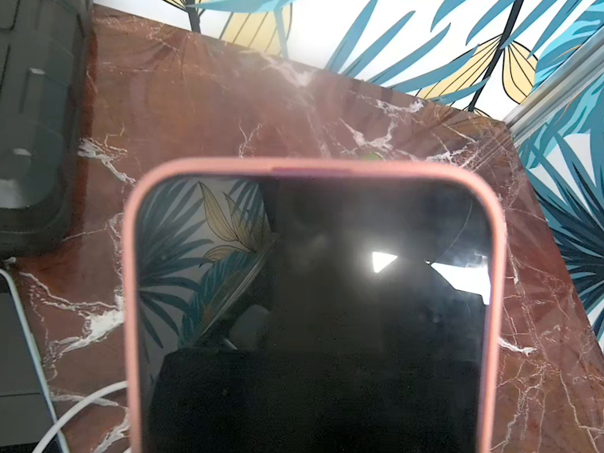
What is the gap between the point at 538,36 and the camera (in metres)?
0.566

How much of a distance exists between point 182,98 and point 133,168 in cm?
9.6

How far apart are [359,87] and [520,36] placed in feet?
0.790

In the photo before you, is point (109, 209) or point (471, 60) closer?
point (109, 209)

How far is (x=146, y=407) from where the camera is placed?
7.7 cm

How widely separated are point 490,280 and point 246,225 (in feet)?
0.156

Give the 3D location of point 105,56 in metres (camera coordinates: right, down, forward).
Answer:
(-0.184, -0.148, 0.382)

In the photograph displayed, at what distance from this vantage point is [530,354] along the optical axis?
429 mm

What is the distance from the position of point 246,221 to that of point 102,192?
28.2 centimetres

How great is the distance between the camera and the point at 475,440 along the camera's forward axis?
75 mm

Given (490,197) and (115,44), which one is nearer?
(490,197)

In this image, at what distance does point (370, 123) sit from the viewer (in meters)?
0.502

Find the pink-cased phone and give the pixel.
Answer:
(315,335)

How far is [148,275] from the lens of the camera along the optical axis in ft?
0.253

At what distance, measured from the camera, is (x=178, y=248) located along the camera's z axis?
77 mm

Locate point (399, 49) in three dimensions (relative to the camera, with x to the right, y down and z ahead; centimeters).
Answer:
(13.0, -21.8, 54.1)

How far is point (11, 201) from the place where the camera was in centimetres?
21.7

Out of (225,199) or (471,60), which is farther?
(471,60)
